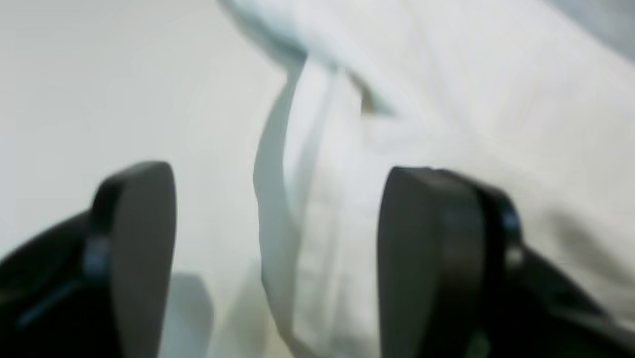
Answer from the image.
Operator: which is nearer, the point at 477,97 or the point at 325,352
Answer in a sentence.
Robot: Depth-wise, of the point at 477,97 and the point at 325,352, the nearer is the point at 325,352.
